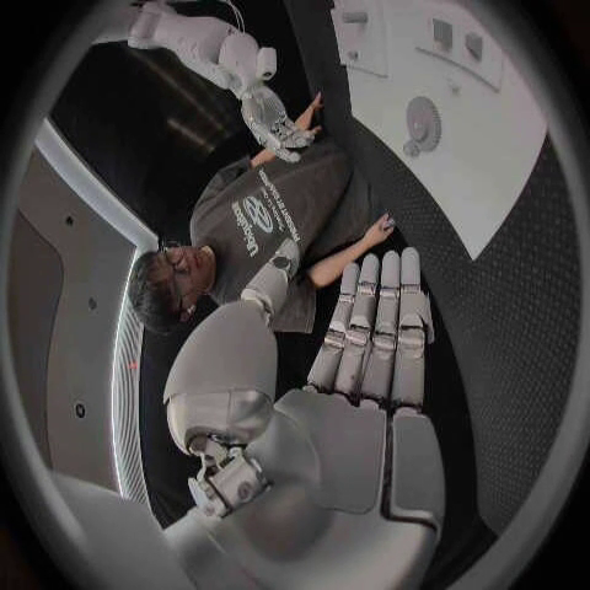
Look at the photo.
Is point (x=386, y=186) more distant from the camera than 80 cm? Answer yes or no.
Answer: No
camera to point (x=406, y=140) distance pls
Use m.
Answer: Roughly 0.190 m
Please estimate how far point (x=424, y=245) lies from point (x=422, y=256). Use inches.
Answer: Roughly 1.1 in
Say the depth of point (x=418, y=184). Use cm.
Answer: Roughly 21.2 cm
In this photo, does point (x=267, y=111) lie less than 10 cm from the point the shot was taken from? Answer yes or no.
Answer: No
